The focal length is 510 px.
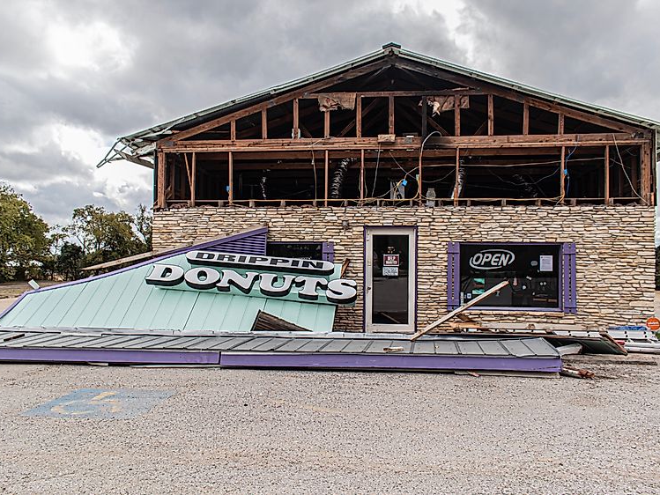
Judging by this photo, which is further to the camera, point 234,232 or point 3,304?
point 3,304

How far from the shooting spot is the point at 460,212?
10.4m

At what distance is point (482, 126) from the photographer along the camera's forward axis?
11063mm

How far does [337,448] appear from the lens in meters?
4.10

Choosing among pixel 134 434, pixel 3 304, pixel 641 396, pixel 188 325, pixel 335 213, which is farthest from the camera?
pixel 3 304

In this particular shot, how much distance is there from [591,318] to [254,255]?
6.59 meters

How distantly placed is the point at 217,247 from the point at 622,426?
7362mm

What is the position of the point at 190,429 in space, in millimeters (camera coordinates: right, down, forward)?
(-1232, 1609, 4560)

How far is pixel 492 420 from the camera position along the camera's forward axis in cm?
488

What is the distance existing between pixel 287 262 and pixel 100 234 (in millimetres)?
24444

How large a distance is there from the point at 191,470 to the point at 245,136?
9388 millimetres

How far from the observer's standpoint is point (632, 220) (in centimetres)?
986

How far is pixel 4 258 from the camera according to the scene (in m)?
32.1

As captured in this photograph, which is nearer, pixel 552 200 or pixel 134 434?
pixel 134 434

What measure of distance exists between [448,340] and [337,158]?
482cm

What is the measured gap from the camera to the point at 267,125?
458 inches

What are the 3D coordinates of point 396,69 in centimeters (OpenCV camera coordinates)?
(142, -385, 1110)

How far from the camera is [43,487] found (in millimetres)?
3360

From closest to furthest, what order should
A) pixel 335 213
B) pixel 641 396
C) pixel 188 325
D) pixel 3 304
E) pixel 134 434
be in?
pixel 134 434
pixel 641 396
pixel 188 325
pixel 335 213
pixel 3 304

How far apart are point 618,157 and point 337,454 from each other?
9.75 m

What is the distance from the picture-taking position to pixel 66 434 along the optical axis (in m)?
4.41

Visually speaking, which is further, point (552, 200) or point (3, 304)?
point (3, 304)

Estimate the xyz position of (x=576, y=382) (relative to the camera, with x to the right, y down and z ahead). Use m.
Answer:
(3.11, 1.70, 6.48)
